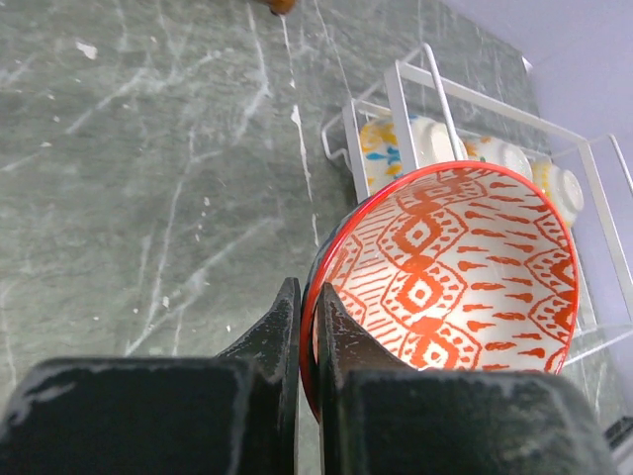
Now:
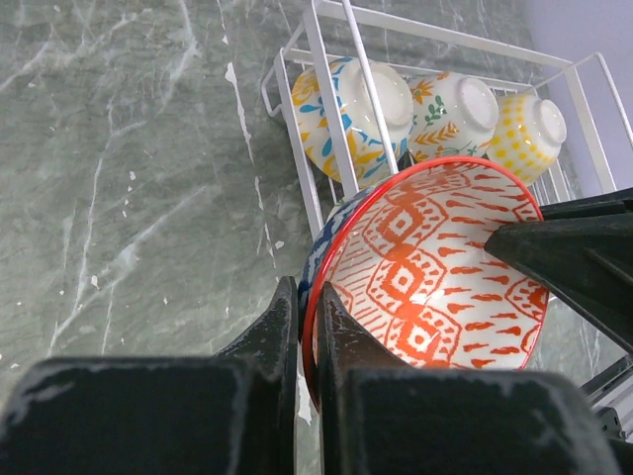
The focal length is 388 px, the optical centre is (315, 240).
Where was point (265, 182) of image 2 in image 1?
[321, 220]
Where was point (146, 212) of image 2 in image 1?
[217, 238]
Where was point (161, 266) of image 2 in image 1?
[227, 293]
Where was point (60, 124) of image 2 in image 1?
[148, 145]
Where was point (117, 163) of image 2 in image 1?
[194, 188]
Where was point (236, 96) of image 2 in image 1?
[300, 136]
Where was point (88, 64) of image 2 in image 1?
[176, 93]
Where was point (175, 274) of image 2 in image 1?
[239, 302]
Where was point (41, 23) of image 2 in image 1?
[139, 51]
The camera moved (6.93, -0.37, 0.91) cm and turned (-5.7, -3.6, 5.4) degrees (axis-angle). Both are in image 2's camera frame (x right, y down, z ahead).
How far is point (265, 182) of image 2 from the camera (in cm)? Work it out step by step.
In image 1: (321, 220)
Lens distortion: small
Without the rotation = (321, 220) rotated by (5.7, 3.6, -5.4) degrees = (342, 179)
Shift in x = 342 - 265 = 77 px
Pixels from centre = 342 - 315 = 27 px
Depth = (focal length × move right - pixels from centre × move ahead) / shift = (388 × 6.93 - 27 × 0.91) / 77 = (2688.84 - 24.57) / 77 = 2664.27 / 77 = 34.6 cm
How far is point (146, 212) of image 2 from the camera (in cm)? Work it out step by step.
In image 1: (217, 238)
Lens distortion: small
Without the rotation = (217, 238) rotated by (5.7, 3.6, -5.4) degrees = (241, 208)
Shift in x = 241 - 146 = 95 px
Pixels from centre = 241 - 315 = -74 px
Depth = (focal length × move right - pixels from centre × move ahead) / shift = (388 × 6.93 - (-74) × 0.91) / 95 = (2688.84 - (-67.34)) / 95 = 2756.18 / 95 = 29.0 cm
